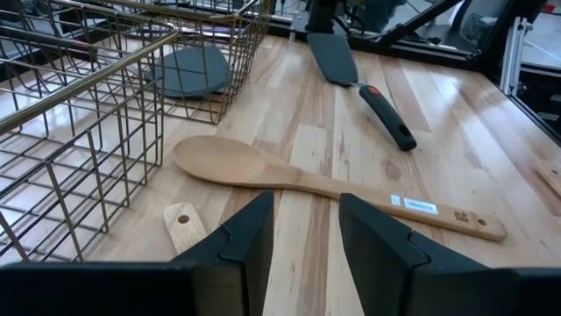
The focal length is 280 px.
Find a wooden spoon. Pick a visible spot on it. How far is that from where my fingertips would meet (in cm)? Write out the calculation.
Where the fingertips would meet: at (308, 211), depth ≈ 11.0 cm
Wooden spoon: at (264, 171), depth ≈ 28.0 cm
Ahead = object depth − fingertip depth = 28.0 − 11.0 = 17.0 cm
Right of the fingertips ≈ -2.8 cm
Down from the fingertips ≈ -1.0 cm
Distance = √(ahead² + right² + down²) = √(17.0² + (-2.8)² + (-1.0)²) = 17.3 cm
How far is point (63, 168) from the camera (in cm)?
25.7
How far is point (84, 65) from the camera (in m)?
0.420
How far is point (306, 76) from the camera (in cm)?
49.7
